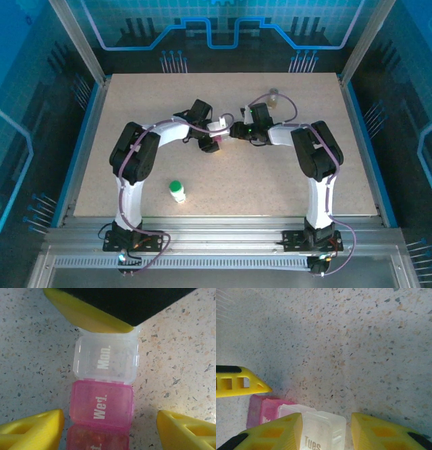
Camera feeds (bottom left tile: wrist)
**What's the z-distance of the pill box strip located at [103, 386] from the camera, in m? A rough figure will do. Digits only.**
0.08

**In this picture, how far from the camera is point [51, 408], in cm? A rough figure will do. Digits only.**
11

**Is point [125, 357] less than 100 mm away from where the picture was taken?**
Yes

